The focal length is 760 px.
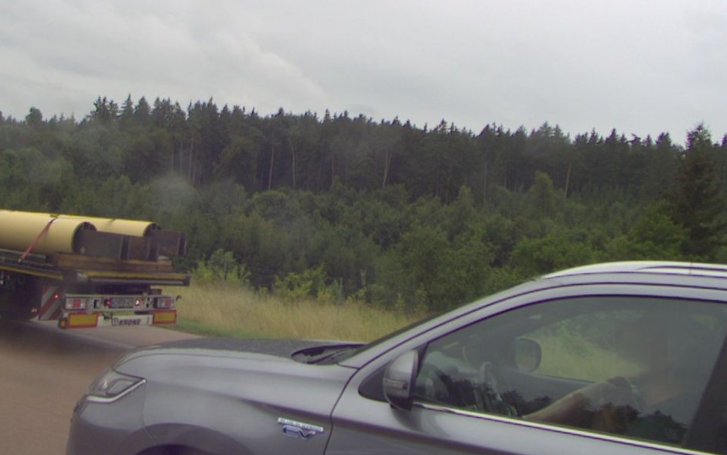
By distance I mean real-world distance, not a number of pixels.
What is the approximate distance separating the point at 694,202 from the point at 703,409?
1795 inches

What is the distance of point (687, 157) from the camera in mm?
45587

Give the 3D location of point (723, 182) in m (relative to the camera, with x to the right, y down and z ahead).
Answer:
(18.30, -2.19, 43.76)

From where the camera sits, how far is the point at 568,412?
9.88ft

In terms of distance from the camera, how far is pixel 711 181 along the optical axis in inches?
1725

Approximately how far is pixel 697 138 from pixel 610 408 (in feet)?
149

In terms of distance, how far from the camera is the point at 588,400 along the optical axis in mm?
3149

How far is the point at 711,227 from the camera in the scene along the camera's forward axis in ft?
147

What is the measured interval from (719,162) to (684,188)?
6.94 feet

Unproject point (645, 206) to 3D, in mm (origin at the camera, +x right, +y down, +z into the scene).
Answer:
(14153, -938, 42549)

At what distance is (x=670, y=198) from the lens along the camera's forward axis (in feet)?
150

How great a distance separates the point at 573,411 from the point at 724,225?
45502mm

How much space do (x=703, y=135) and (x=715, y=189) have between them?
9.93 ft

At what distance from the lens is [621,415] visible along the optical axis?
2.84 m

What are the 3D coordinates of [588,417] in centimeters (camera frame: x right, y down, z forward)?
(80, 67, 295)

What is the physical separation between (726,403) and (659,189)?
46370mm

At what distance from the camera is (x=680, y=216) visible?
44.8m

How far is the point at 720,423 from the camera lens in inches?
88.6
